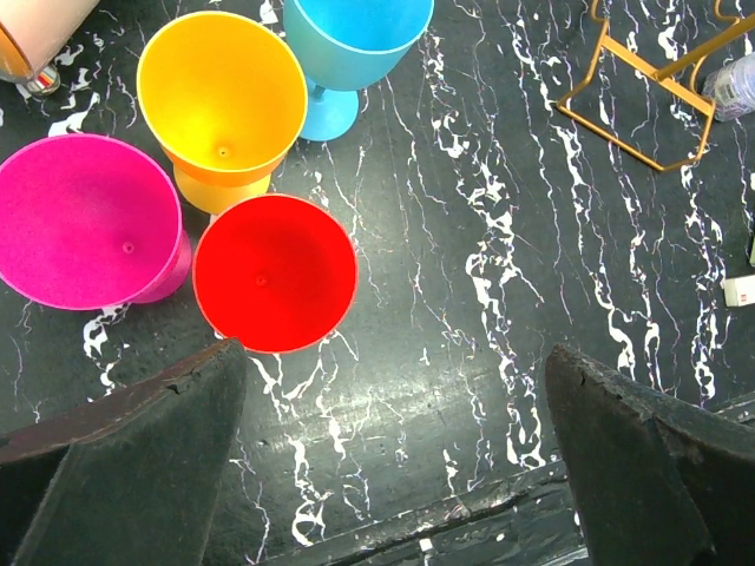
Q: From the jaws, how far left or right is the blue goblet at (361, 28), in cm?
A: Left: 2.5 centimeters
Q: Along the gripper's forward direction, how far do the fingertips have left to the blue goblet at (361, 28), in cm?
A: 27.2 centimeters
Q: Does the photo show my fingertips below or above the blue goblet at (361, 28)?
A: Below
